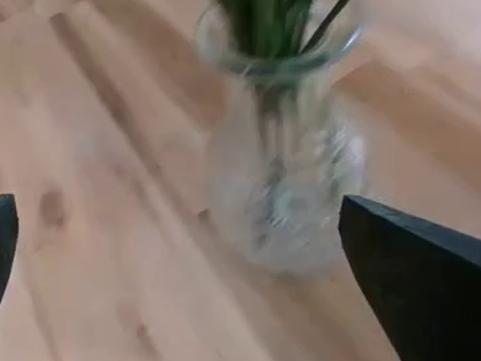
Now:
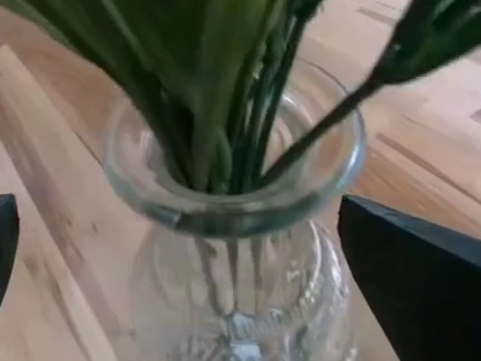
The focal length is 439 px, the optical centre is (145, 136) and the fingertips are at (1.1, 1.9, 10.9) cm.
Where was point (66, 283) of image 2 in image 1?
[147, 184]
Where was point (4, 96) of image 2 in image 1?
[87, 43]
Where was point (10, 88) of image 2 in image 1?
[91, 36]
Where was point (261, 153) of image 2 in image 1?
[299, 37]
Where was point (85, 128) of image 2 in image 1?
[159, 69]
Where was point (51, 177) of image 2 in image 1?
[131, 105]
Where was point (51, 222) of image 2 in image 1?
[134, 139]
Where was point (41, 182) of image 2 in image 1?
[122, 110]
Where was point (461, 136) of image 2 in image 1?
out of view
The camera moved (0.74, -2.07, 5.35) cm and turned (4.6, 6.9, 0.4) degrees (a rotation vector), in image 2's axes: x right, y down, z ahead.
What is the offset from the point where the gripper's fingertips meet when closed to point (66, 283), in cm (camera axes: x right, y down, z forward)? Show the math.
In image 1: (147, 184)
Lens distortion: small
Without the rotation = (147, 184) rotated by (-4.6, -6.9, -0.4) degrees = (94, 221)
Parallax in y = 221 - 283 = -62 px
Pixels from centre = 221 - 136 = 85 px
Depth = (focal length · move down - pixels from centre · move ahead) / parallax = (439 · (-2.07) - 85 · 5.35) / (-62) = (-908.73 - 454.75) / (-62) = -1363.48 / (-62) = 22.0 cm
Right of the camera = (x - centre x) · depth / focal length = (66 - 145) · 22.0 / 439 = -4.0 cm
Down from the camera = (y - centre y) · depth / focal length = (283 - 136) · 22.0 / 439 = 7.4 cm
From the fingertips = (right, down, depth) - fingertips = (-4.0, 7.4, 22.0) - (1.1, 1.9, 10.9) = (-5.1, 5.5, 11.1) cm
Between the fingers? no
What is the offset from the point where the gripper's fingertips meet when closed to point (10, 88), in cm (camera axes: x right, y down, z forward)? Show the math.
In image 1: (91, 36)
Lens distortion: small
Without the rotation = (91, 36) rotated by (-4.6, -6.9, -0.4) degrees = (37, 71)
Parallax in x = 37 - 10 = 27 px
Pixels from centre = 37 - 145 = -108 px
Depth = (focal length · move right - pixels from centre · move ahead) / parallax = (439 · 0.74 - (-108) · 5.35) / 27 = (324.86 - (-577.8)) / 27 = 902.66 / 27 = 33.4 cm
Right of the camera = (x - centre x) · depth / focal length = (10 - 145) · 33.4 / 439 = -10.3 cm
Down from the camera = (y - centre y) · depth / focal length = (88 - 136) · 33.4 / 439 = -3.7 cm
From the fingertips = (right, down, depth) - fingertips = (-10.3, -3.7, 33.4) - (1.1, 1.9, 10.9) = (-11.4, -5.6, 22.5) cm
Between the fingers? no
